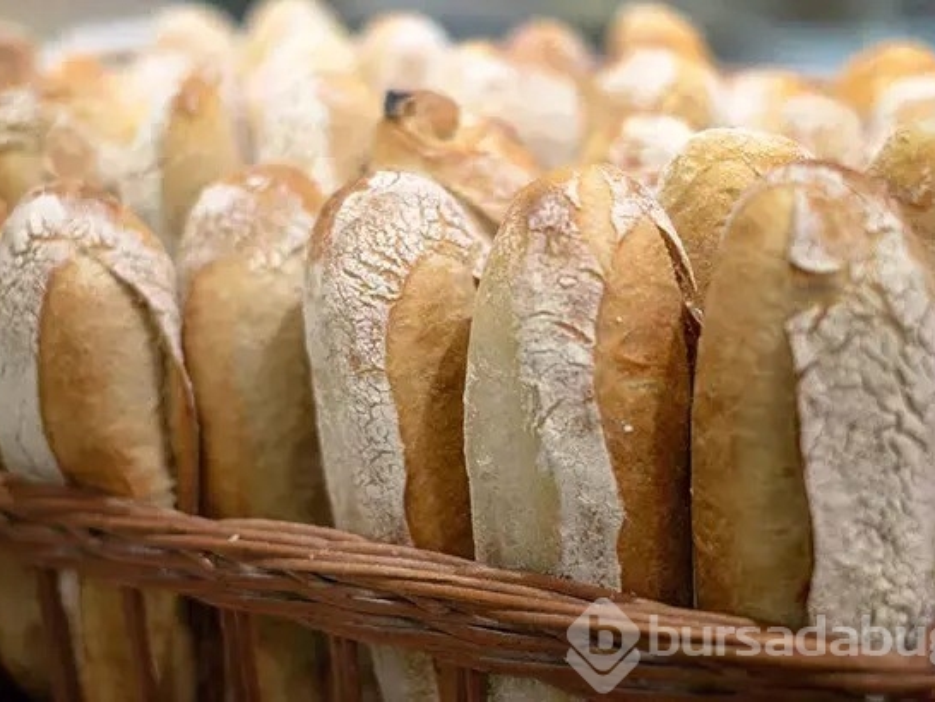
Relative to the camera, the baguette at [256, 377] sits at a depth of 95cm.
